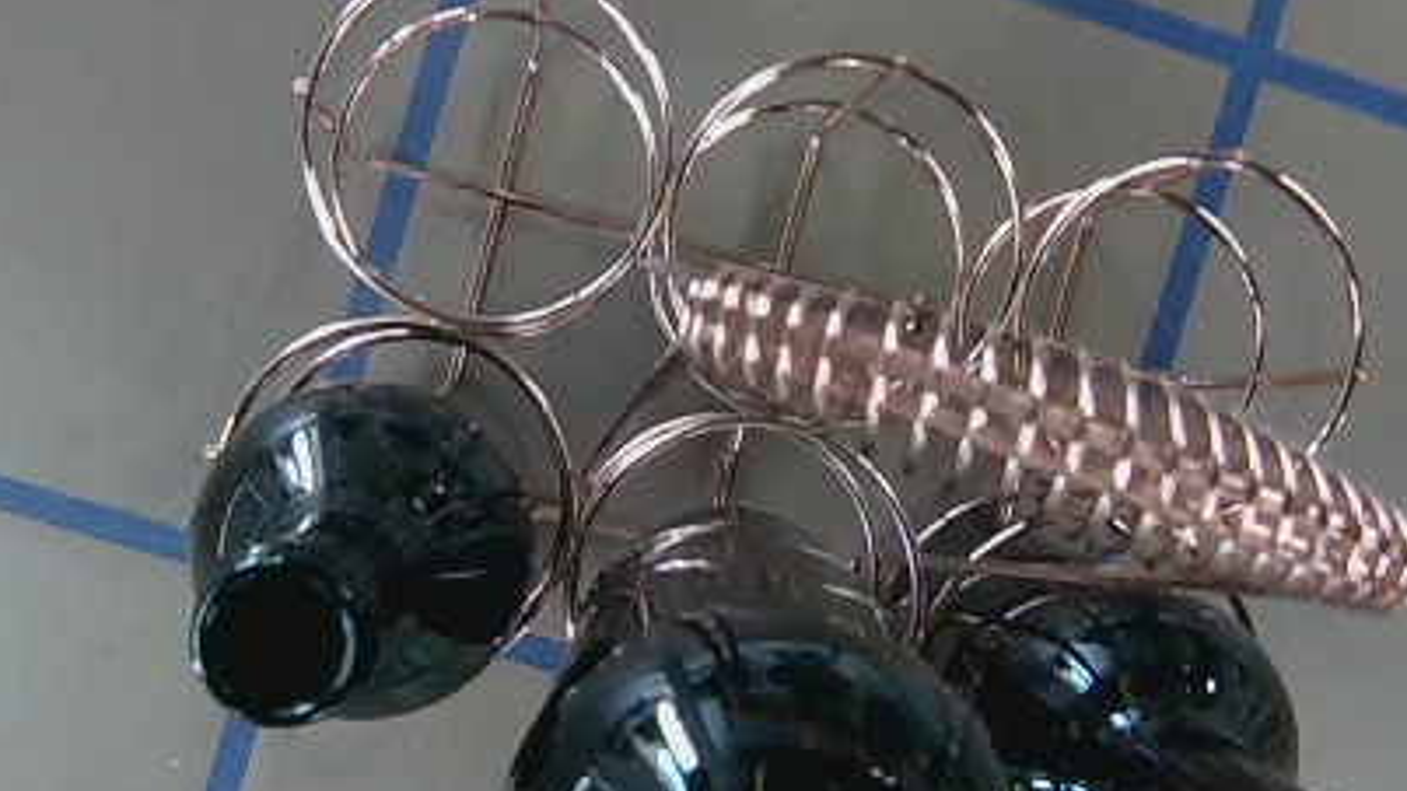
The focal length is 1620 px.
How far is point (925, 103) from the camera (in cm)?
49.6
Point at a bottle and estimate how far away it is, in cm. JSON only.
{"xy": [341, 561], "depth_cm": 25.2}
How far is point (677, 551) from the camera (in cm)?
32.6
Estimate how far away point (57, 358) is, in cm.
48.6
